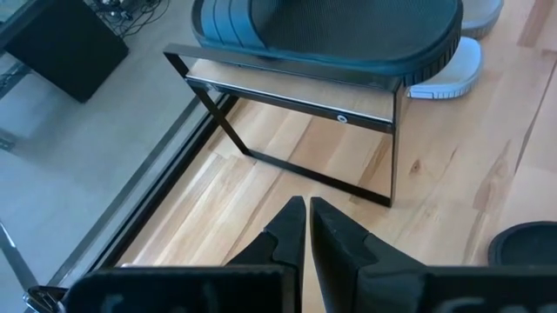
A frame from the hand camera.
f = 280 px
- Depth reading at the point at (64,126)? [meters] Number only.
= 2.18
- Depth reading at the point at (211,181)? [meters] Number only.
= 0.39
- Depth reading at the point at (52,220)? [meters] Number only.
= 1.72
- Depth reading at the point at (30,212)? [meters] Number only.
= 1.83
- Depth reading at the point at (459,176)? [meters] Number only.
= 0.29
